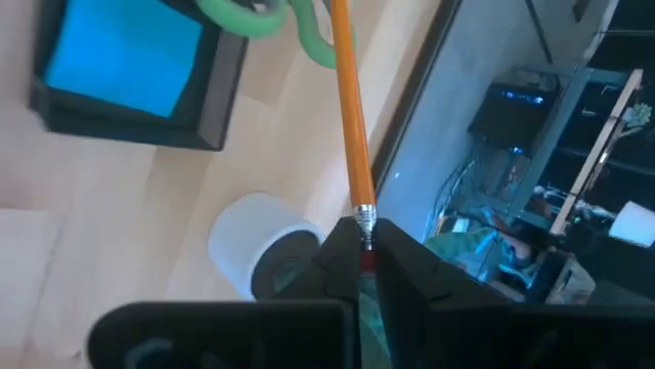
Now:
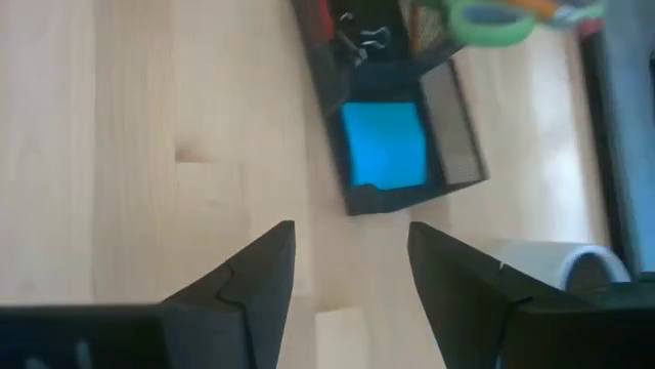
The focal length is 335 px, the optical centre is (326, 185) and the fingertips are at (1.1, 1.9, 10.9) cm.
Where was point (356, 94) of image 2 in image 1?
out of view
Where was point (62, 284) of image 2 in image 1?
out of view
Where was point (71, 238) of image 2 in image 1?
out of view
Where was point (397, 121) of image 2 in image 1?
[170, 38]
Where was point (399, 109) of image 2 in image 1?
[180, 24]
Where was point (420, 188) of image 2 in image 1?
[161, 120]
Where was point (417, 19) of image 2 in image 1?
out of view
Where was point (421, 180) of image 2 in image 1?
[167, 114]
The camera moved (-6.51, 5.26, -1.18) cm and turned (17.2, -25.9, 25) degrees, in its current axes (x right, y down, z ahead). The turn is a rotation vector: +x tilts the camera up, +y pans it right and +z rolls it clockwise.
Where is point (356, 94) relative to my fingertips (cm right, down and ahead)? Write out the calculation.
In image 1: out of view, so can't triangulate
Estimated depth ≈ 26.4 cm
Right of the camera = (x - centre x) × depth / focal length = (356 - 326) × 26.4 / 335 = 2.4 cm
Down from the camera = (y - centre y) × depth / focal length = (94 - 185) × 26.4 / 335 = -7.2 cm
Offset = (right, down, depth) - fingertips = (2.4, -7.2, 26.4) - (1.1, 1.9, 10.9) = (1.3, -9.1, 15.5) cm
Between the fingers? no
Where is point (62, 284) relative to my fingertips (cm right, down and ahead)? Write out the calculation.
In image 1: out of view, so can't triangulate
Estimated depth ≈ 19.0 cm
Right of the camera ≈ -15.2 cm
Down from the camera ≈ 5.7 cm
Offset = (right, down, depth) - fingertips = (-15.2, 5.7, 19.0) - (1.1, 1.9, 10.9) = (-16.3, 3.8, 8.1) cm
Between the fingers? no
